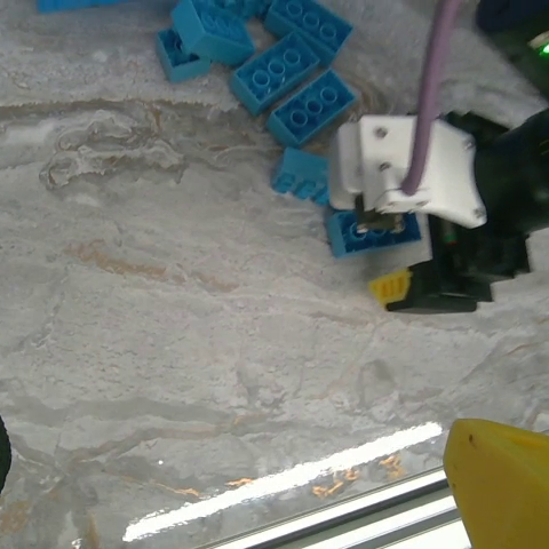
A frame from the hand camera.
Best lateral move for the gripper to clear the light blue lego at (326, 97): left.
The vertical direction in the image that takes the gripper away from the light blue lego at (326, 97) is down.
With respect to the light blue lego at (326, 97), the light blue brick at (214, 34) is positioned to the left in the frame.
